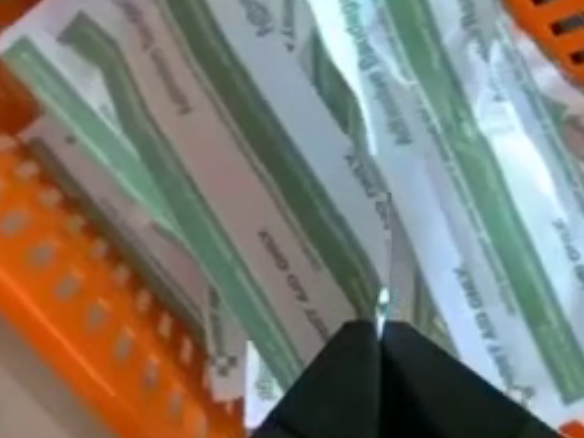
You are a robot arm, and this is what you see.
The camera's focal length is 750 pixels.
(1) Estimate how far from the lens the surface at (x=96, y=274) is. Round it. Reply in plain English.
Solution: 14cm or so.
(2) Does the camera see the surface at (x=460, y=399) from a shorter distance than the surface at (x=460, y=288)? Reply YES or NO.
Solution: YES
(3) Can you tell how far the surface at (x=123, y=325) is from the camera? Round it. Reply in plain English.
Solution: The depth is 13cm.
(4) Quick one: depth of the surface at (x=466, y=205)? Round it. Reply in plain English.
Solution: Roughly 13cm from the viewpoint.
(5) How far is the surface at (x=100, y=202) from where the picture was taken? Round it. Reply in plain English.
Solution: 15cm or so.
